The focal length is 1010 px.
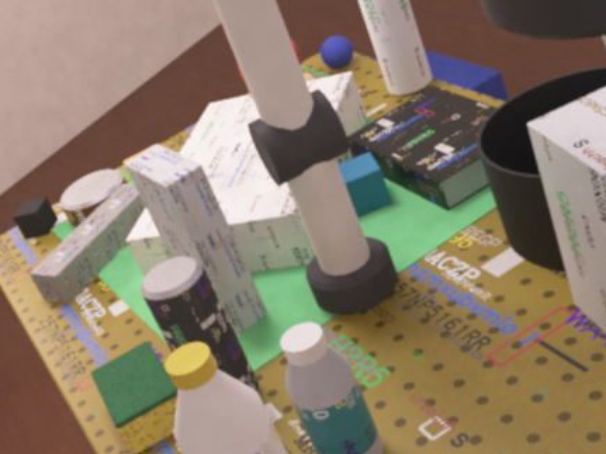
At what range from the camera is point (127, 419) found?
0.812 m

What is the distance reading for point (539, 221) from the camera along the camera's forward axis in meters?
0.829

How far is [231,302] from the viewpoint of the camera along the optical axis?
0.905 meters

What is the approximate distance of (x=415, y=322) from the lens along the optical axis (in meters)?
0.856

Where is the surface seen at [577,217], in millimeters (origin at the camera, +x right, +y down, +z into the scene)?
(187, -7, 720)

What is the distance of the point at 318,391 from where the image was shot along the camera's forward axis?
0.694 meters

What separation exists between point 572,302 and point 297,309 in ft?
0.790

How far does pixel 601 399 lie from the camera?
0.721 metres

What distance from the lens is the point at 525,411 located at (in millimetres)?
734

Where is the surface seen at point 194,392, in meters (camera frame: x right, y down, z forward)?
(-0.067, 0.103, 0.623)

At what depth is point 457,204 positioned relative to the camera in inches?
38.57

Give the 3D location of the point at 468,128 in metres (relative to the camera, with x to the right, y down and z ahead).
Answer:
(0.163, -0.098, 1.026)

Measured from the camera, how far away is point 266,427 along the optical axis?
64.5 centimetres

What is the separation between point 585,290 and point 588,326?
0.105ft
